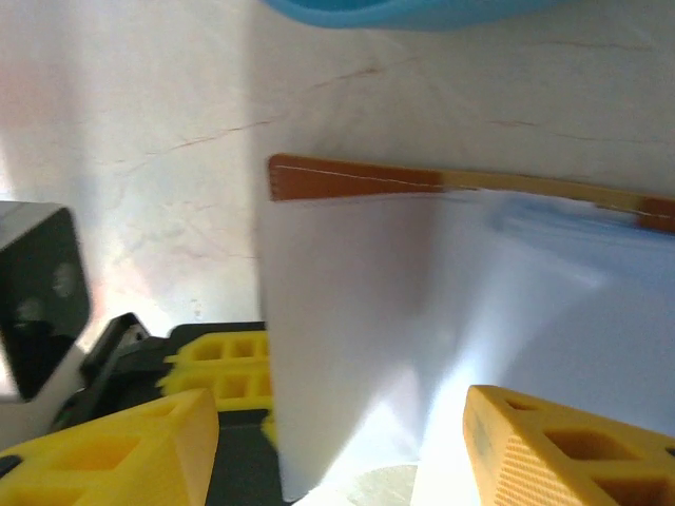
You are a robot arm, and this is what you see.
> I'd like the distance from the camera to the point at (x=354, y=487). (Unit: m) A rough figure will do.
0.19
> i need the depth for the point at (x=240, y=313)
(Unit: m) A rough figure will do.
0.20
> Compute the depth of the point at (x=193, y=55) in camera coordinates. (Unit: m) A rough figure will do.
0.16
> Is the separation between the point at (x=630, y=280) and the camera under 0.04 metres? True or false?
False
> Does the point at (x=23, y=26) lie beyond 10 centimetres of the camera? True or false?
True
